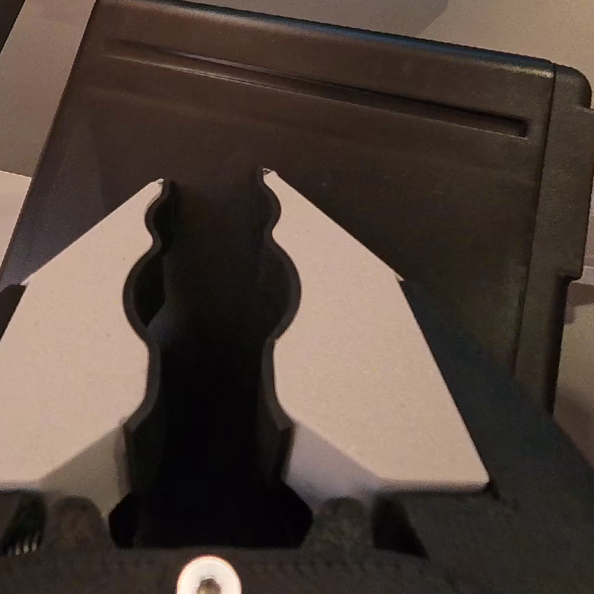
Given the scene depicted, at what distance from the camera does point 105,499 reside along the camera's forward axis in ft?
0.238

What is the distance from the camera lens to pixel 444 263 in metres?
0.152

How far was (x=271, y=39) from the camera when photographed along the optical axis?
15.6cm

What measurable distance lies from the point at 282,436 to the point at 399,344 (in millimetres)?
25

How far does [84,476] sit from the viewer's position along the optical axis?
66mm

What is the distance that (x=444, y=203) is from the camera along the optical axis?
15.4 cm

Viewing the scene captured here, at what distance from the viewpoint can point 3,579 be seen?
0.050 m

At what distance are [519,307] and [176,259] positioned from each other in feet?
0.311

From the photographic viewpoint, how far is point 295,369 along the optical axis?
80 millimetres

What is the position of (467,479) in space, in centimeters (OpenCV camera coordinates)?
(2.0, 2.1, 7.0)

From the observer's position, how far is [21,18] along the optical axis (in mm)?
368

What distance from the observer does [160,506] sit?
13.8 cm

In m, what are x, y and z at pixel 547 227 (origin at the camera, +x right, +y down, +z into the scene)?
(0.068, -0.021, 0.155)

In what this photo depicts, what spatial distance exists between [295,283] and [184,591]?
54 millimetres

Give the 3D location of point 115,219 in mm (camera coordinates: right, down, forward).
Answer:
(-40, -17, 106)
